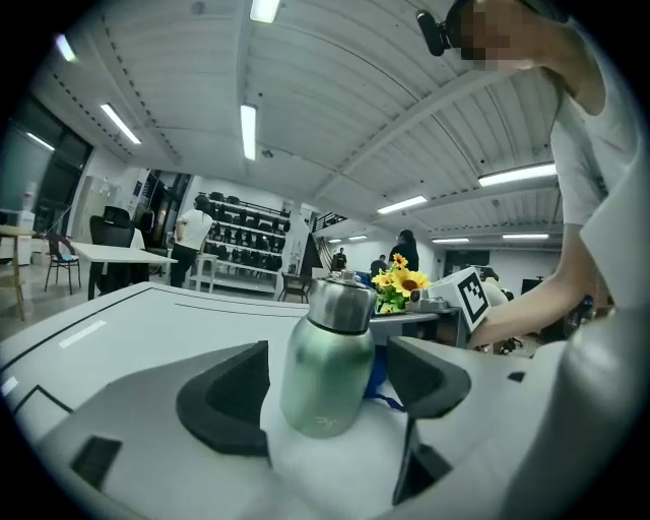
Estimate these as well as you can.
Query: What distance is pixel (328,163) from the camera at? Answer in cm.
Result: About 262.2 cm
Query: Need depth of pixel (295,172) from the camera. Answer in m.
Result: About 3.098 m
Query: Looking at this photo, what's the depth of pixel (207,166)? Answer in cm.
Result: About 275.3 cm
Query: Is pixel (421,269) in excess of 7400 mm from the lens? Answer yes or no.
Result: No
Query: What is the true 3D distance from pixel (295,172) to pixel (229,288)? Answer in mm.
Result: About 3026 mm
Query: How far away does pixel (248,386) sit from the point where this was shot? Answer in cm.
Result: About 6.5 cm
